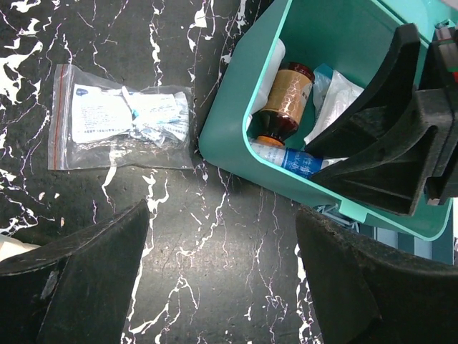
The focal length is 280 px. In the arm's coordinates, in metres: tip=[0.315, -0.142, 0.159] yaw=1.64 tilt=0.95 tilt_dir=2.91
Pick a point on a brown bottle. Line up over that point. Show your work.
Brown bottle: at (280, 116)
Going straight down, the gripper lands at: (168, 195)
Gap right in the image ≈ 0.102 m
Gap up in the image ≈ 0.078 m
Image right, in the arm's axes = (cos(yaw), sin(yaw)) = (cos(1.64), sin(1.64)) = (-0.069, 0.998)
Image up, in the arm's axes = (-sin(yaw), cos(yaw)) = (-0.998, -0.069)
Move = gap right · image right + gap up · image up = 0.102 · (-0.069, 0.998) + 0.078 · (-0.998, -0.069) = (-0.085, 0.096) m
Goal = tip + move = (0.315, -0.142) + (-0.085, 0.096) = (0.230, -0.046) m
Distance to move = √((-0.085)² + 0.096²) = 0.128 m
Lined up to begin with (within 0.02 m)? 0.128 ≥ 0.02, so no
